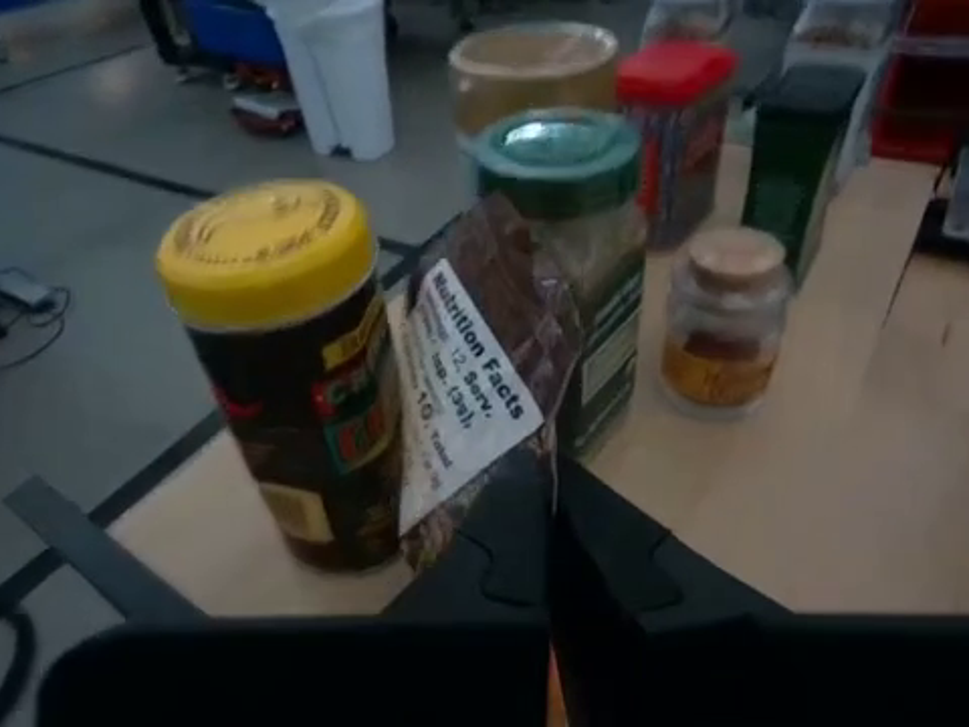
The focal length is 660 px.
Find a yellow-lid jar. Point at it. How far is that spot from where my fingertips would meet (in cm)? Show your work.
Where the fingertips would meet: pixel (550, 484), depth ~ 11.0 cm
Yellow-lid jar: pixel (287, 364), depth ~ 14.6 cm
Ahead = object depth - fingertip depth = 14.6 - 11.0 = 3.6 cm
Right of the fingertips ~ -5.5 cm
Down from the fingertips ~ -2.0 cm
Total distance = sqrt(ahead**2 + right**2 + down**2) = sqrt(3.6**2 + (-5.5)**2 + (-2.0)**2) = 6.9 cm
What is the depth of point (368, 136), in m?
2.70
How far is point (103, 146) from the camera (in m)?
3.03
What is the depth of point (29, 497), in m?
0.19
